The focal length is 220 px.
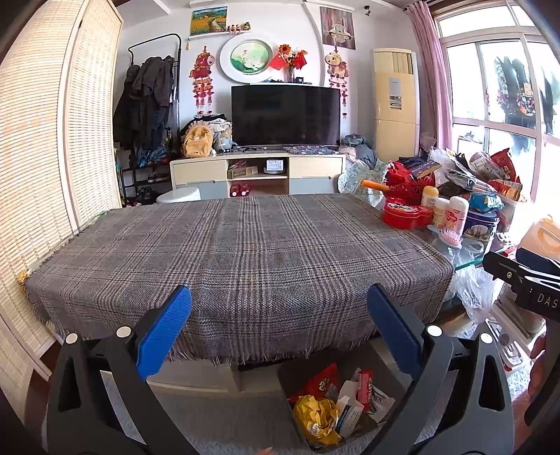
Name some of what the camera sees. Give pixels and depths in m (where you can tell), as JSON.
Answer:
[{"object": "TV cabinet", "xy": [257, 175], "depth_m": 1.813}, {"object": "crumpled yellow wrapper", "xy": [315, 418]}, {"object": "plaid tablecloth", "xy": [241, 252], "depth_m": 0.400}, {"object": "red snack bag", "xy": [323, 379], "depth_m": 0.364}, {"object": "grey bin", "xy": [295, 371], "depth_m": 0.362}]

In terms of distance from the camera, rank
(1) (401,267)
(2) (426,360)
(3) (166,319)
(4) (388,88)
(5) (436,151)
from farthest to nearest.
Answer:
(4) (388,88), (5) (436,151), (1) (401,267), (3) (166,319), (2) (426,360)

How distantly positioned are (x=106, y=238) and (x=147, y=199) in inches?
66.77

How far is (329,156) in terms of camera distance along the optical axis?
1683 millimetres

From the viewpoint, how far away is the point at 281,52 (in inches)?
65.70

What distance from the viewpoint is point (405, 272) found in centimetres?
32.1

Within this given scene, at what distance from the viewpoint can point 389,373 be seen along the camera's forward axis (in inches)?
11.20

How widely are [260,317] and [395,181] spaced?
62.1cm

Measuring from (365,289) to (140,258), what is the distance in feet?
1.36

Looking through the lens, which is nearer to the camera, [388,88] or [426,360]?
[426,360]

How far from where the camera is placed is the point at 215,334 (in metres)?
0.28

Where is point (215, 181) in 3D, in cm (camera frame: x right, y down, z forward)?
(-53.3, -35.8, 168.3)

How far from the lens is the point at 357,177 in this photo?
70.16 inches

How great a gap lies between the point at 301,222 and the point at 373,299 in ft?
1.43

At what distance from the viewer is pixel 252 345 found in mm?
296

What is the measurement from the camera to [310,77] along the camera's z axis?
1.86 m

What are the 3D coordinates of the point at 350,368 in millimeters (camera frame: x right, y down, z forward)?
(150, 307, 373)

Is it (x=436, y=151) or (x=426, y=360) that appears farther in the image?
(x=436, y=151)
